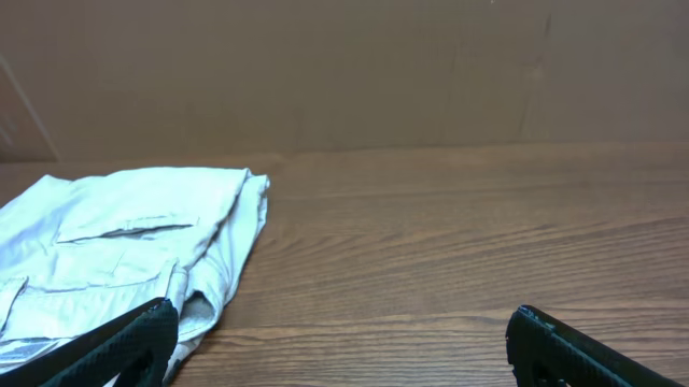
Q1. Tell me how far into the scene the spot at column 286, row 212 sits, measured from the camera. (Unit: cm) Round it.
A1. 45 cm or so.

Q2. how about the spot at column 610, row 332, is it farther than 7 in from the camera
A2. Yes

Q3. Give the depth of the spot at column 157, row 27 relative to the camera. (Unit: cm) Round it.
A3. Roughly 49 cm from the viewpoint.

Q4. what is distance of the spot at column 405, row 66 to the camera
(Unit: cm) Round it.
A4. 55 cm or so.

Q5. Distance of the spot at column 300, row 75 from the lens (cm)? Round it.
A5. About 55 cm.

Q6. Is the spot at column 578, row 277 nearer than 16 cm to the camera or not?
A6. No

